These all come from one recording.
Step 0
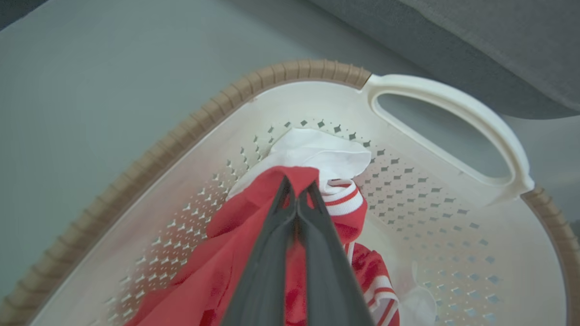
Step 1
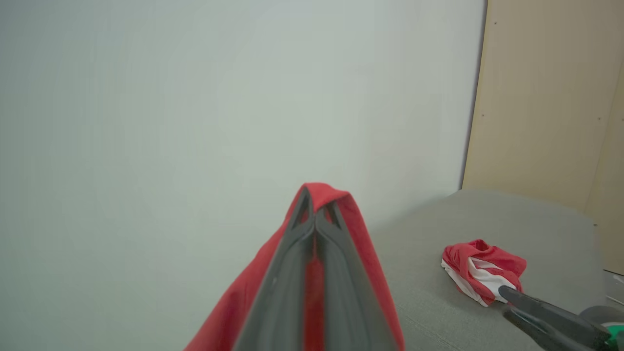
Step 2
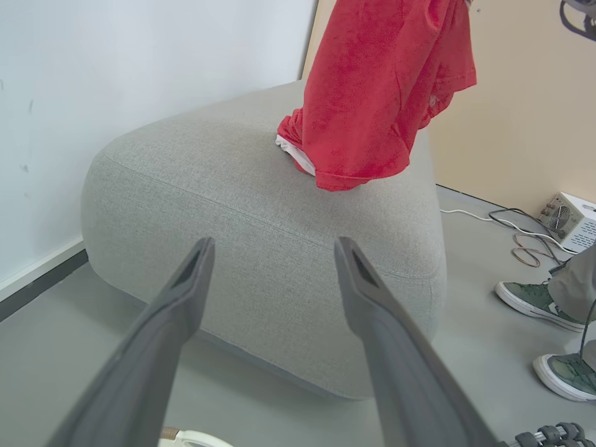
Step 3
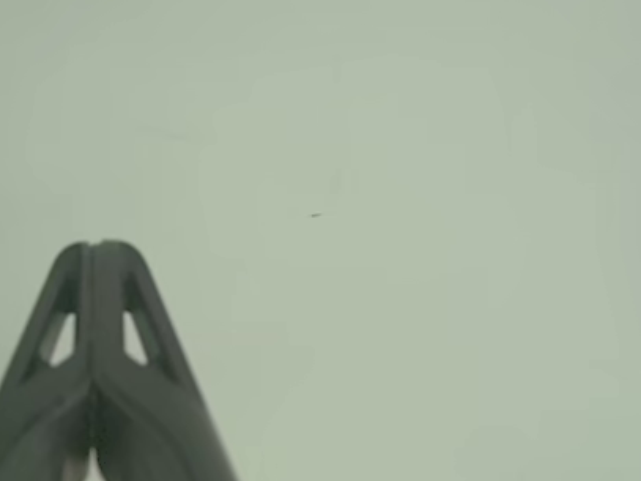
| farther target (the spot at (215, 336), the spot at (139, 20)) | The spot at (215, 336) |
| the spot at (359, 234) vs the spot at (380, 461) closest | The spot at (359, 234) |
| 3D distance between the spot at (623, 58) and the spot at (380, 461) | 441 millimeters |
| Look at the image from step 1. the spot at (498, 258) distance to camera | 468 millimeters |
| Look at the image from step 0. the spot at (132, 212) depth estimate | 108 millimeters |
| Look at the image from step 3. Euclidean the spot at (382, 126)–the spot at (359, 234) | 99 millimeters |
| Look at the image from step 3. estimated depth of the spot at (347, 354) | 764 millimeters |
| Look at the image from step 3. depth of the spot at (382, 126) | 648 millimeters |
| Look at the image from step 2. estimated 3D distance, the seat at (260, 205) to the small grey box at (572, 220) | 1717 millimeters |
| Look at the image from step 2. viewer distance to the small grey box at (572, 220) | 1465 millimeters |
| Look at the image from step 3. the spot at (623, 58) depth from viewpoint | 648 millimeters |
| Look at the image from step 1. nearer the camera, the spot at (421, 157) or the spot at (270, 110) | The spot at (270, 110) |
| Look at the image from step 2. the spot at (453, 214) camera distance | 1461 millimeters |
